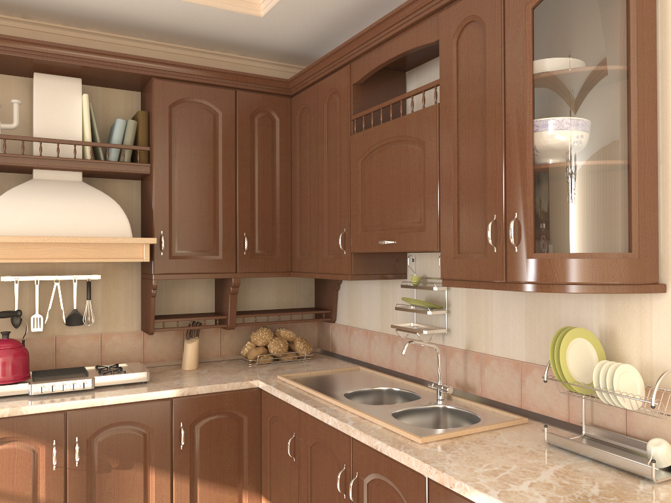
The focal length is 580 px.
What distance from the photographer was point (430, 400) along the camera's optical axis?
2.23m

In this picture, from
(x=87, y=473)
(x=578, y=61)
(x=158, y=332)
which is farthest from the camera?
(x=158, y=332)

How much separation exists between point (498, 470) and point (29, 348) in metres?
2.21

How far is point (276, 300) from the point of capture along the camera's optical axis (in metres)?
3.32

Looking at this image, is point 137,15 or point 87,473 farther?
point 137,15

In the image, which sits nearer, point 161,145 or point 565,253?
point 565,253

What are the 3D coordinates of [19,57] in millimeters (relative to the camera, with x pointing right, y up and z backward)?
(-1334, 819, -2458)

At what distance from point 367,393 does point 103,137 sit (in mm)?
1789

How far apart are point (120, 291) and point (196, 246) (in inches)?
18.8

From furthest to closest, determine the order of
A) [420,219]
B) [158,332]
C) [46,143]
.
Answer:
[158,332], [46,143], [420,219]

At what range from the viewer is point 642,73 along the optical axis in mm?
1575

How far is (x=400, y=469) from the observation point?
1.67 metres

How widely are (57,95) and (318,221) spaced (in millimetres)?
1310

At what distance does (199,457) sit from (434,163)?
5.20ft

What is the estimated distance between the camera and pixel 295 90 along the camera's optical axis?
299 centimetres

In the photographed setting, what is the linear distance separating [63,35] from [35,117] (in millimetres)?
489

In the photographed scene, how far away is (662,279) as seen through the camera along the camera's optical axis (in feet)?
5.28

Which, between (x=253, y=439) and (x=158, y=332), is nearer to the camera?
(x=253, y=439)

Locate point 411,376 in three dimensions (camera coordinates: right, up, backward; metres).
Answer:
(0.34, -0.56, -2.61)

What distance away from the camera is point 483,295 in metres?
2.22

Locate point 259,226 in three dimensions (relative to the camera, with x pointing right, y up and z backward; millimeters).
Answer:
(-389, 125, -2958)

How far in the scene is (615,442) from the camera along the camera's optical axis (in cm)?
169

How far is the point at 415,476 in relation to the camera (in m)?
1.61
